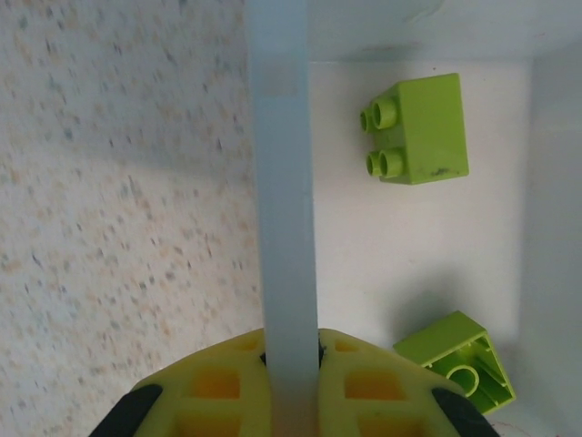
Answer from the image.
Operator: What distance separates the spot at (120, 346) from the camera? Answer in cm.
Robot: 15.2 centimetres.
Operator: Which is nearest the camera out of the spot at (234, 264) and the spot at (429, 389)?
Robot: The spot at (429, 389).
Operator: What distance separates the spot at (234, 264) from the spot at (539, 374)? Answer in cm.
Robot: 13.4 centimetres.
Operator: Check whether the distance from the camera to the spot at (539, 374) exceeds 10 centimetres.
Robot: Yes.
Operator: How far would I have to move to get from the spot at (429, 389) to the spot at (22, 286) in a straight line? Answer in cm.
Robot: 16.3 centimetres.
Operator: 20 centimetres — is the spot at (494, 278) closer than that to the camera?
Robot: Yes.
Operator: Depth reading at the spot at (524, 316)? Answer in cm.
Robot: 14.8 centimetres.
Operator: What's the as-the-crow-flies distance from the spot at (120, 346) to the spot at (494, 278)? Answer in cm.
Robot: 16.1 centimetres.
